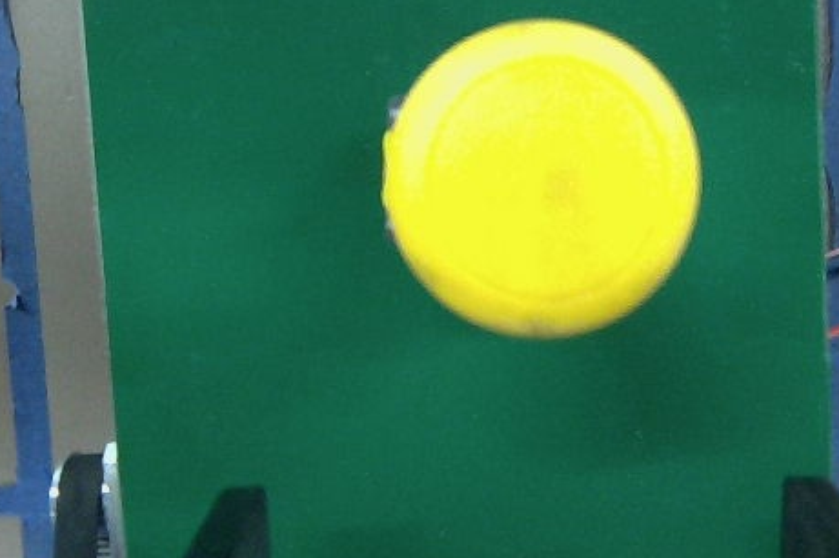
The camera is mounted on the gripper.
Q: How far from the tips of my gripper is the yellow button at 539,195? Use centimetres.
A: roughly 6.3 cm
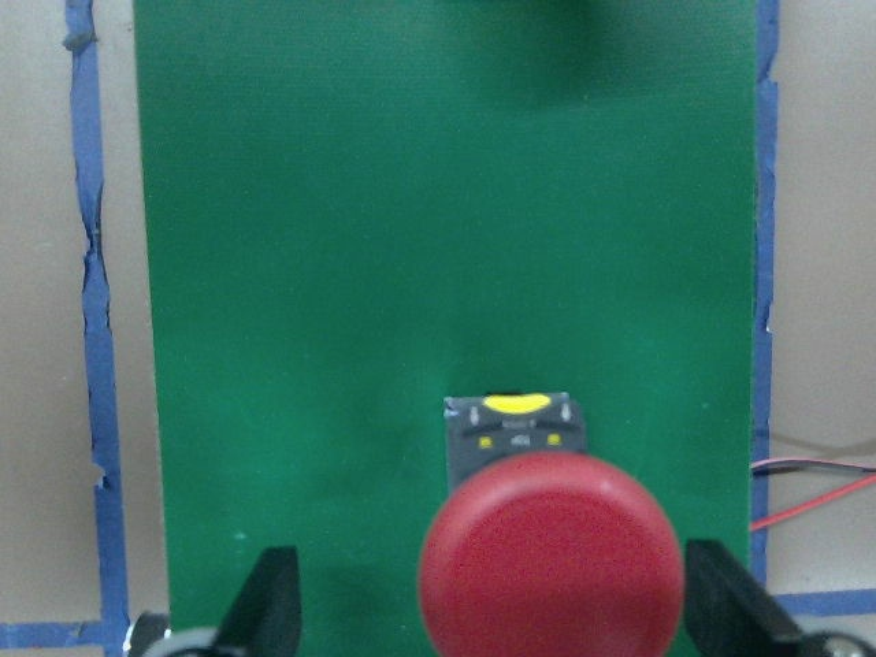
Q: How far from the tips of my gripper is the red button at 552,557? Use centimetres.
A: roughly 3.8 cm
